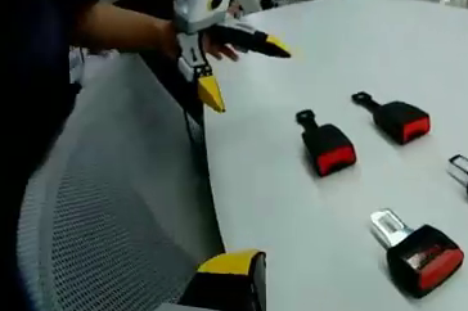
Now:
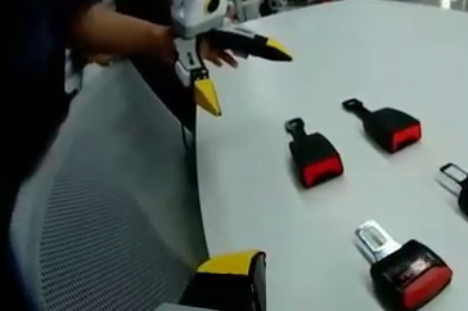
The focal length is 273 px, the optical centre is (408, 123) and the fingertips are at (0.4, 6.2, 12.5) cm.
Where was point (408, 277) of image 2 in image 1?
[423, 259]
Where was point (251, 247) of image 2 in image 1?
[253, 245]
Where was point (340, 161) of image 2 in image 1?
[353, 151]
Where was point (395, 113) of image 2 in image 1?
[404, 106]
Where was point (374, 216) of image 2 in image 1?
[387, 204]
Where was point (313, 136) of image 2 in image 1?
[325, 127]
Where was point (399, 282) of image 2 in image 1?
[415, 264]
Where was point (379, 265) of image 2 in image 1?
[396, 249]
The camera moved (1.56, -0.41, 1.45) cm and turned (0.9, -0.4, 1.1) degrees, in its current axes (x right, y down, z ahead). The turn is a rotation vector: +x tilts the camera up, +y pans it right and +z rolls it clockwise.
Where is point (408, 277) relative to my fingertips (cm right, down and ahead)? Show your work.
Same point in image 1: (423, 259)
Lens distortion: too large to triangulate
Depth by eye: about 17.6 cm
Right of the camera: about 0.0 cm
Down from the camera: about 11.1 cm
From the fingertips = (right, down, depth) - fingertips = (0.0, 11.1, 17.6) - (0.4, 6.2, 12.5) = (-0.4, 4.9, 5.1) cm
Between the fingers? no
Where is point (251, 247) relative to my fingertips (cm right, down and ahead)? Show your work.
Same point in image 1: (253, 245)
Lens distortion: too large to triangulate
Depth by eye: about 21.5 cm
Right of the camera: about -15.4 cm
Down from the camera: about 12.1 cm
From the fingertips = (right, down, depth) - fingertips = (-15.4, 12.1, 21.5) - (0.4, 6.2, 12.5) = (-15.8, 5.9, 9.0) cm
Between the fingers? no
